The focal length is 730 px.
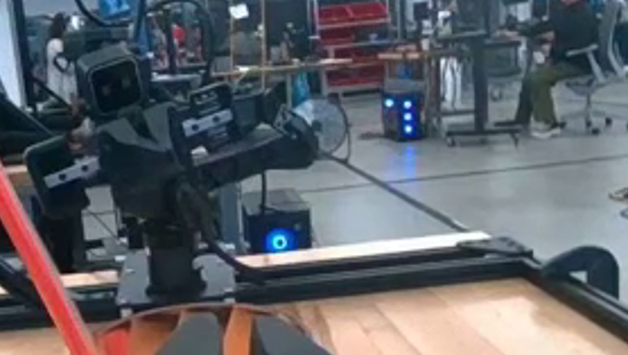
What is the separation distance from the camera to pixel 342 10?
4.469 metres

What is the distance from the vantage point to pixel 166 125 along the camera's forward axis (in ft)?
1.970

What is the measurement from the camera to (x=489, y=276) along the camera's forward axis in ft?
2.485

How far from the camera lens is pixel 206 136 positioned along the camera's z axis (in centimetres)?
61.8

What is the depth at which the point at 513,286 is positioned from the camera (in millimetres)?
761

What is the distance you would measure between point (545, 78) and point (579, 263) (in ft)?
12.822

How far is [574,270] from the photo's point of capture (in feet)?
2.342

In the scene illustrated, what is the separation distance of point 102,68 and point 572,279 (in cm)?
46.1

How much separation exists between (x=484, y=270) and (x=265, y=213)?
146.7 centimetres

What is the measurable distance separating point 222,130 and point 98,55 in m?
0.123

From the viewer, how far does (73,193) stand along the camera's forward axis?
584mm

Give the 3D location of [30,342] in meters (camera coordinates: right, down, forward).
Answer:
(-0.270, 0.158, 0.651)

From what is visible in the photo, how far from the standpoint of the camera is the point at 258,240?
2187mm

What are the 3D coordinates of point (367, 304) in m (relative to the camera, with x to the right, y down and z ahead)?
(0.049, 0.124, 0.727)
